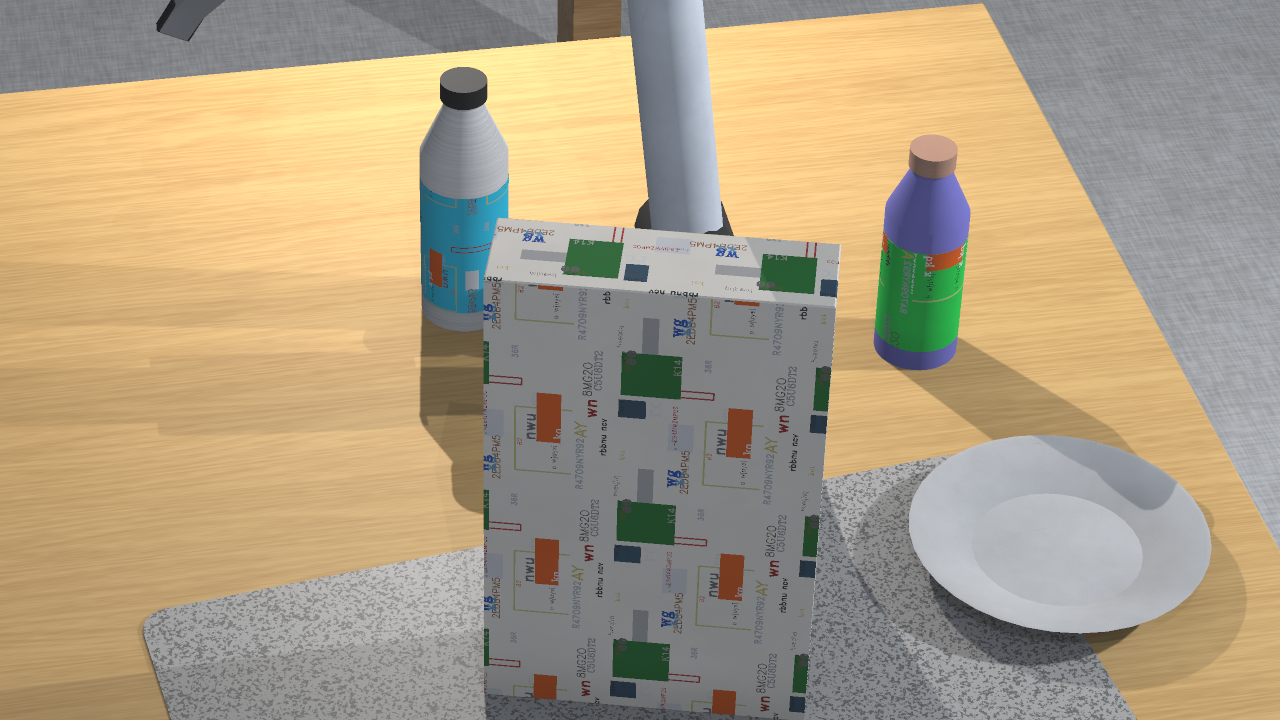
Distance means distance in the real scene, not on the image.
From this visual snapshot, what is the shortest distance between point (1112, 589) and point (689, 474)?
33.1 cm

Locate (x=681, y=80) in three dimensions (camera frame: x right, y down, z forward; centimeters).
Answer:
(2.5, -16.6, 202.5)

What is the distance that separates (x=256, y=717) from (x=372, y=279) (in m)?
0.424

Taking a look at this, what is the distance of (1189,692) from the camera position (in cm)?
198.8

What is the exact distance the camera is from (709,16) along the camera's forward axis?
382.2 cm

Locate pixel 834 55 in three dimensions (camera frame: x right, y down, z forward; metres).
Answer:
(0.143, -0.224, 2.515)

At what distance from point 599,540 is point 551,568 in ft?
0.116

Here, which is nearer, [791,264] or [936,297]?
[791,264]

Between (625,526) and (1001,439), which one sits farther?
(1001,439)

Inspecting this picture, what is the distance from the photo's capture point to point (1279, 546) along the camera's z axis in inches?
123.36

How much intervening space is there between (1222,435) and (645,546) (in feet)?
4.850

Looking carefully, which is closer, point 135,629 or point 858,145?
point 135,629

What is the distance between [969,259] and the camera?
231.9 cm

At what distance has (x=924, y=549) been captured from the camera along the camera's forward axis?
6.735 ft

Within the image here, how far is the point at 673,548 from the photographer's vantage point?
1.887 meters

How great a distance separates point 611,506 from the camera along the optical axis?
187.2 centimetres

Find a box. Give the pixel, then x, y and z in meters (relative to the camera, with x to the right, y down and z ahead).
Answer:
(654,465), at (0.008, 0.057, 1.852)

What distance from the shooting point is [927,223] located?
215.2 centimetres
